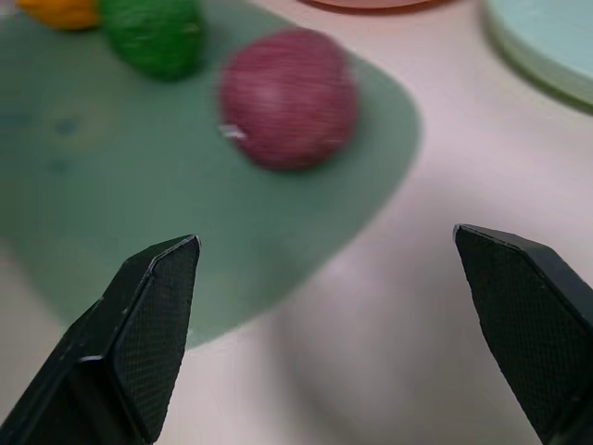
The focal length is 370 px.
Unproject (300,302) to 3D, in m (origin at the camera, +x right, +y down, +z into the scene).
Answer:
(0.004, 0.033, 0.151)

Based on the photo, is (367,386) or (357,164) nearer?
(367,386)

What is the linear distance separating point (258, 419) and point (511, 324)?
3.57 inches

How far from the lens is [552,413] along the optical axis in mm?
65

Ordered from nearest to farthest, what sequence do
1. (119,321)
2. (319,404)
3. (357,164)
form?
(119,321), (319,404), (357,164)

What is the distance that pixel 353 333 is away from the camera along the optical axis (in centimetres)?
14.2

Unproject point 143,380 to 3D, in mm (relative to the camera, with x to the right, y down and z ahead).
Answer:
(-26, 28, 64)

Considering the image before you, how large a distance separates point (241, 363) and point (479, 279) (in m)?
0.09

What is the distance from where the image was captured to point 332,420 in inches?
4.97

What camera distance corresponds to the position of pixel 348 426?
0.12 meters

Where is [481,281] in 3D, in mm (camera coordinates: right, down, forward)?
(46, 14, 89)

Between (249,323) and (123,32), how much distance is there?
0.548 feet

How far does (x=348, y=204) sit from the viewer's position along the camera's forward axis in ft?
0.57

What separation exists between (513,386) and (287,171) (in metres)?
0.13

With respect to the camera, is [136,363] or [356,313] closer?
[136,363]

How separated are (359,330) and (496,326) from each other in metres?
0.07

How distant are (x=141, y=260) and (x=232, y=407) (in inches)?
3.13

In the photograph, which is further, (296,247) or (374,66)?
(374,66)

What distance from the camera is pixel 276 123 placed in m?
0.15

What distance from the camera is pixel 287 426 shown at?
0.13 metres

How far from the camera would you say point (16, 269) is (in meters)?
0.17

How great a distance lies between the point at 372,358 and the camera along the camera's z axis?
0.14 metres

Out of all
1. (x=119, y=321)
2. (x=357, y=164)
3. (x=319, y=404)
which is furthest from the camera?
(x=357, y=164)
